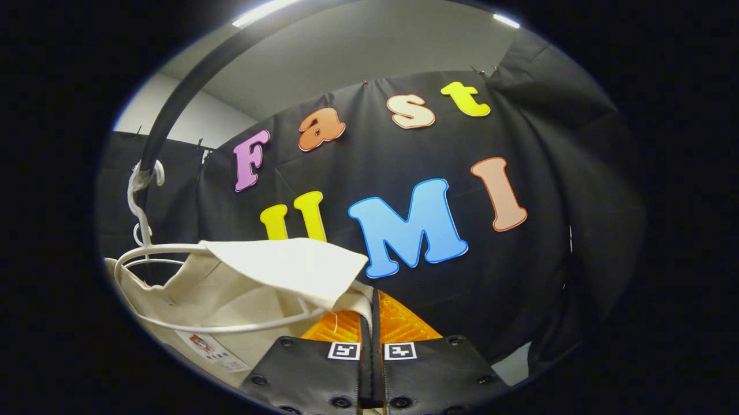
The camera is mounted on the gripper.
the spot at (280, 176) depth from viewpoint ... 69 cm.
the spot at (349, 214) camera distance ... 61 cm.
camera depth of the spot at (284, 95) ... 160 cm.
the spot at (346, 308) distance from lens ... 10 cm.
straight-line distance the spot at (280, 176) to the spot at (349, 214) ... 36 cm.
